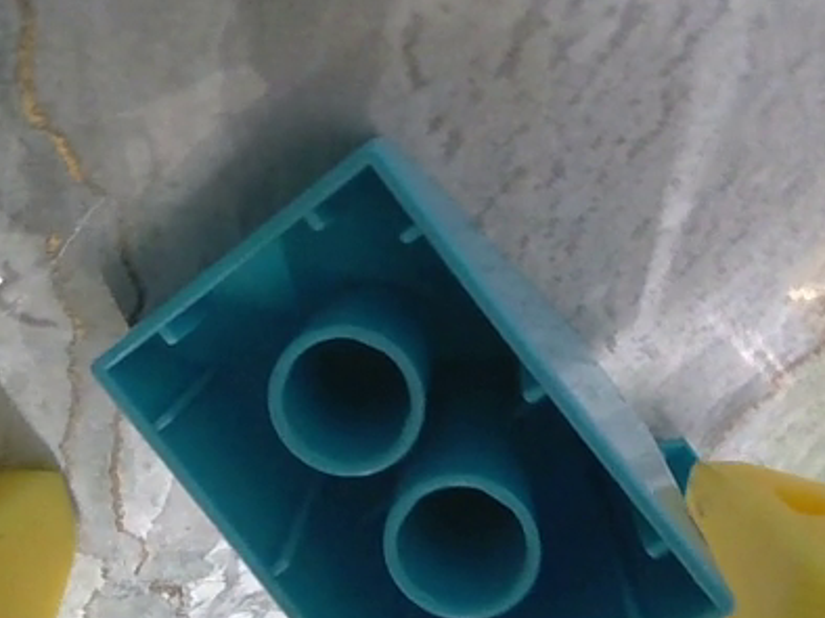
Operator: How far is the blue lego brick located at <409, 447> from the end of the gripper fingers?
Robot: 1.1 inches.
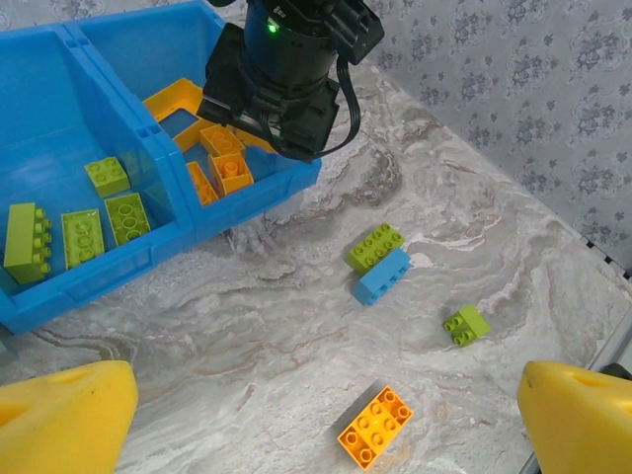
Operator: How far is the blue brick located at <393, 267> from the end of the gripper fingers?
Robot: 12.1 inches.
